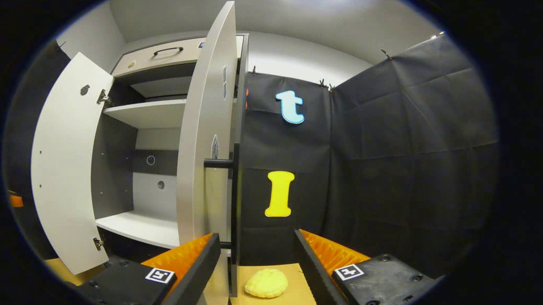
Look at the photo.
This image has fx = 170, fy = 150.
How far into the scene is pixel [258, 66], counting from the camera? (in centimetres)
122 cm
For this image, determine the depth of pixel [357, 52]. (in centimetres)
171 cm
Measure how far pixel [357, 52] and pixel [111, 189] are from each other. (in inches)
113 in
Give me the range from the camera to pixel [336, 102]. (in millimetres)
1135 mm
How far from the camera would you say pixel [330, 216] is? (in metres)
0.97 m
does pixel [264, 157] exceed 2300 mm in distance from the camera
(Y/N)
N
